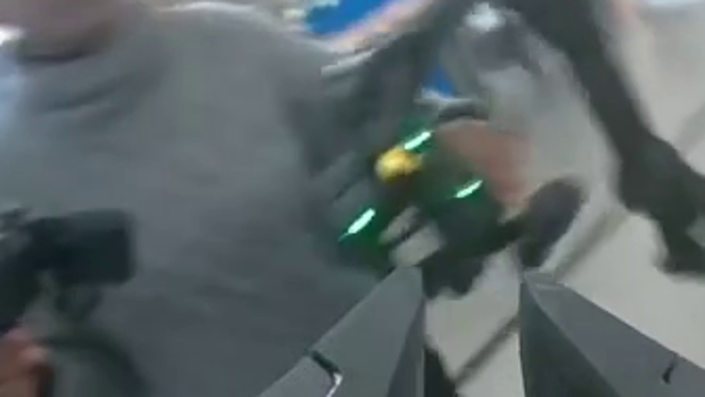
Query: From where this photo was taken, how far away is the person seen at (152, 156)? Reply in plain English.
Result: The camera is separated from the person seen at (152, 156) by 58.9 centimeters.
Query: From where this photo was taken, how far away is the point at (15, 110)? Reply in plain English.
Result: The camera is separated from the point at (15, 110) by 58.8 centimeters.
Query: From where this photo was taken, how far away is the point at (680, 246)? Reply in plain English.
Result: The camera is separated from the point at (680, 246) by 76.7 centimeters.
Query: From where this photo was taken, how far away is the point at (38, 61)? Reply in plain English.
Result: The camera is separated from the point at (38, 61) by 57.9 centimeters.
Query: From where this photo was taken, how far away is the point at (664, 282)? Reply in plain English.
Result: The camera is separated from the point at (664, 282) by 207.2 centimeters.
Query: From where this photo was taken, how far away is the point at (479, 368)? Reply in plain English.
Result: The camera is separated from the point at (479, 368) by 220.6 centimeters.
